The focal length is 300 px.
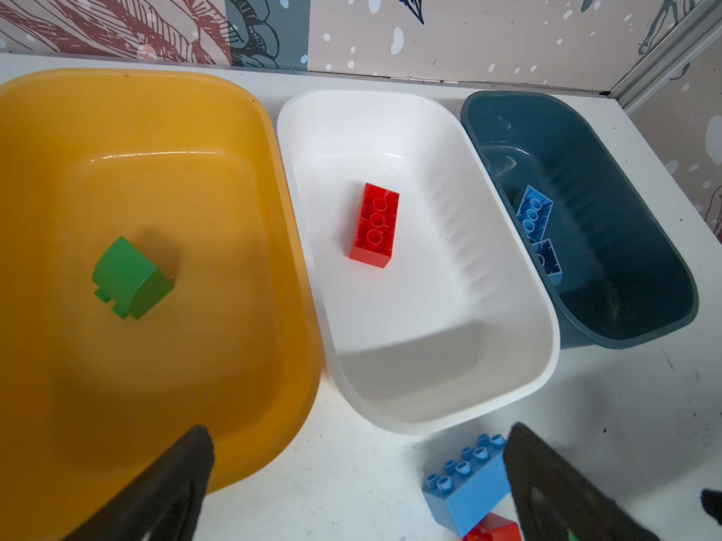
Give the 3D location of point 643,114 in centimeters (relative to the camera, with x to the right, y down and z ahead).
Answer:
(49.8, -25.7, 53.8)

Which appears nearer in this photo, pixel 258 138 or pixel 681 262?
pixel 258 138

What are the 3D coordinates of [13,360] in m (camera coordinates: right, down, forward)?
(-0.185, 0.045, 0.160)

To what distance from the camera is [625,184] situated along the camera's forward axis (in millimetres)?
301

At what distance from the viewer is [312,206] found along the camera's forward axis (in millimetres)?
268

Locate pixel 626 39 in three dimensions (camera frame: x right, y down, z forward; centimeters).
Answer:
(40.8, -33.3, 46.7)

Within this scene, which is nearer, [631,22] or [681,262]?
[681,262]

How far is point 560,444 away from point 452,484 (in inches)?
4.58

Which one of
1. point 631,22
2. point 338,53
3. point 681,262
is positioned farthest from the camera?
point 631,22

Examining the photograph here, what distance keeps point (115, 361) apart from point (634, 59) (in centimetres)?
78.3

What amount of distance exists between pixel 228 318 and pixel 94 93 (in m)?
0.17

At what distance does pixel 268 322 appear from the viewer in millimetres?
221

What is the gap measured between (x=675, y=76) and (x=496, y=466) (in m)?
0.66

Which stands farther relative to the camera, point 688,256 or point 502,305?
point 688,256

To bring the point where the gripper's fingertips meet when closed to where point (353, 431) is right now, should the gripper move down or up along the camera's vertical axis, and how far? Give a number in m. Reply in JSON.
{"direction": "down", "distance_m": 0.055}

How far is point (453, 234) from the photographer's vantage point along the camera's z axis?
288 mm

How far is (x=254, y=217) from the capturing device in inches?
9.87

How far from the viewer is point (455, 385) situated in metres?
0.24

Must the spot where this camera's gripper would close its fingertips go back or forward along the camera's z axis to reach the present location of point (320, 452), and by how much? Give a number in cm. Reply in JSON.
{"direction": "forward", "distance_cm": 10.6}

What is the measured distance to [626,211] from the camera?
30.2 centimetres

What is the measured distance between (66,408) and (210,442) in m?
0.15

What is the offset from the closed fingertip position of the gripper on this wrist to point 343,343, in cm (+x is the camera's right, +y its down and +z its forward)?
(-1.1, 0.2, 13.4)

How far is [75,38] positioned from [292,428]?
0.41m

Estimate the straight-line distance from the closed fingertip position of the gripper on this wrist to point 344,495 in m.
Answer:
0.13

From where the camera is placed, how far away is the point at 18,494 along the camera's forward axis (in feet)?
0.45

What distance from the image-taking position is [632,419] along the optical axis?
274mm

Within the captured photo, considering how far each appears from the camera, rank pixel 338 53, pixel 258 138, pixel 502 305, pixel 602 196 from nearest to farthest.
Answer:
pixel 258 138
pixel 502 305
pixel 602 196
pixel 338 53
